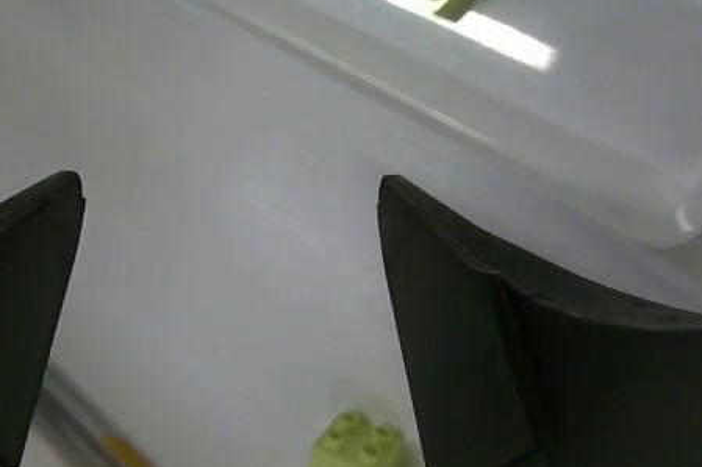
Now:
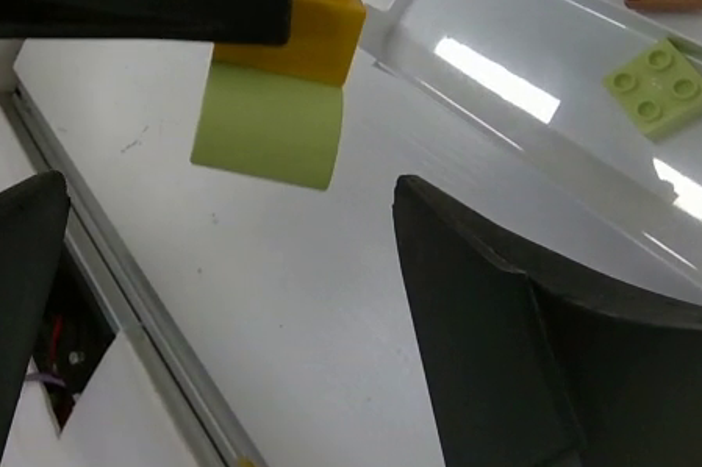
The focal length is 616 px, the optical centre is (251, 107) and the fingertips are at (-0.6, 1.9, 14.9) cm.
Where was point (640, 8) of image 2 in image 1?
out of view
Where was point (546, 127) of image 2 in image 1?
[339, 21]
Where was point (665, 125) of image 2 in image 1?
out of view
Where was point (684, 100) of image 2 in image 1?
out of view
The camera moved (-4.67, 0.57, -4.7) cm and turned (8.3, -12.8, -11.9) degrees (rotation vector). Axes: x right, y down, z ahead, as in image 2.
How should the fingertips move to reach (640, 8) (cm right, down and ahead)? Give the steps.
In image 1: out of view, so can't triangulate
Depth by eye ≈ 28.1 cm
Right of the camera ≈ 18.0 cm
Down from the camera ≈ -4.6 cm
Offset = (right, down, depth) - fingertips = (18.0, -4.6, 28.1) - (-0.6, 1.9, 14.9) = (18.6, -6.5, 13.2) cm
Between the fingers? no
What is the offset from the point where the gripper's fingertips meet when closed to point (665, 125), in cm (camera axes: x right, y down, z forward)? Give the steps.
In image 1: out of view, so can't triangulate
Depth by eye ≈ 25.8 cm
Right of the camera ≈ 17.6 cm
Down from the camera ≈ 0.8 cm
Offset = (right, down, depth) - fingertips = (17.6, 0.8, 25.8) - (-0.6, 1.9, 14.9) = (18.2, -1.1, 10.9) cm
Between the fingers? no
